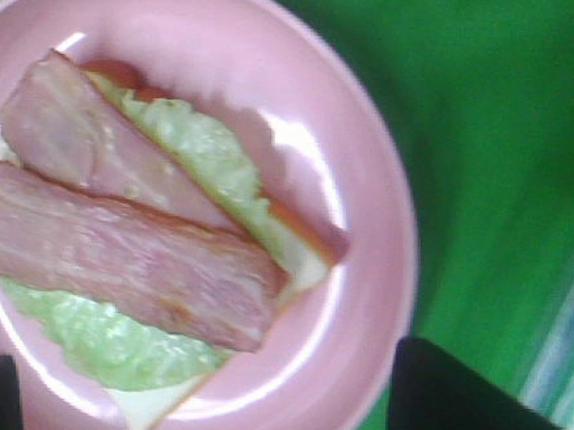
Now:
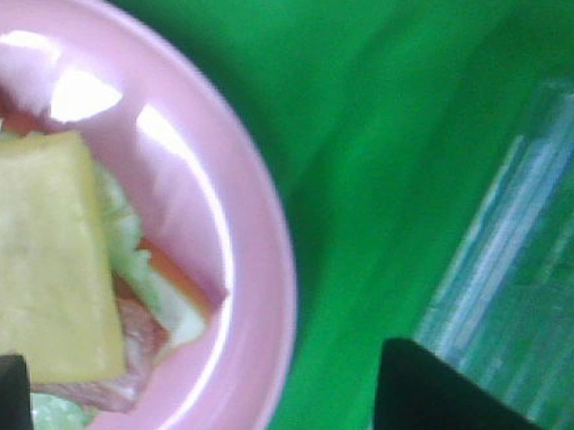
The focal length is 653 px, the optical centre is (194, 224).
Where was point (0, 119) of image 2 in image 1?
[131, 92]
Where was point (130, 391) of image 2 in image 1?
[255, 331]
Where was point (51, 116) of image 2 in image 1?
[181, 87]
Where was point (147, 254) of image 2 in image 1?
[267, 203]
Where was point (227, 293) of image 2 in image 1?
[350, 241]
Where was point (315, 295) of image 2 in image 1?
[444, 244]
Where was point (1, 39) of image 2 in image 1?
[132, 20]
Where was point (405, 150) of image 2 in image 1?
[534, 85]
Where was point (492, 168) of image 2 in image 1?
out of view
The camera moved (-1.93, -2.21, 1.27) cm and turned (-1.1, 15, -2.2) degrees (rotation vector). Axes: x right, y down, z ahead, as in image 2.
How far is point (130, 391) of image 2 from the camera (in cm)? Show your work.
Match in image 1: (255, 331)
Lens distortion: small
Corrected for the turn = (255, 331) rotated by (1.1, -15, 2.2) degrees = (79, 318)
Disparity in y = 318 - 391 = -73 px
Pixels from centre = 318 - 224 = 94 px
Depth = (focal length * move down - pixels from centre * move ahead) / disparity = (653 * (-2.21) - 94 * 1.27) / (-73) = (-1443.13 - 119.38) / (-73) = -1562.51 / (-73) = 21.4 cm
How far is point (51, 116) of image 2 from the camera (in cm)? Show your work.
Match in image 1: (181, 87)
Lens distortion: small
Corrected for the turn = (181, 87) rotated by (1.1, -15, 2.2) degrees = (11, 64)
Disparity in y = 64 - 116 = -52 px
Pixels from centre = 64 - 224 = -160 px
Depth = (focal length * move down - pixels from centre * move ahead) / disparity = (653 * (-2.21) - (-160) * 1.27) / (-52) = (-1443.13 - (-203.2)) / (-52) = -1239.93 / (-52) = 23.8 cm
